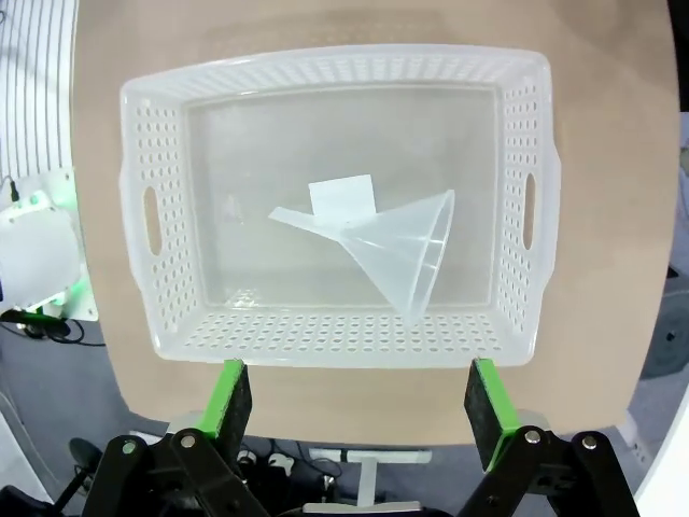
Q1. Give the depth of the point at [339, 24] relative to the camera.
A1. 268 millimeters

Q2. distance the point at [26, 296] and the point at [178, 181]
A2. 329 millimeters

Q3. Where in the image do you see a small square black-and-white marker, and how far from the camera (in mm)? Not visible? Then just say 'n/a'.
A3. n/a

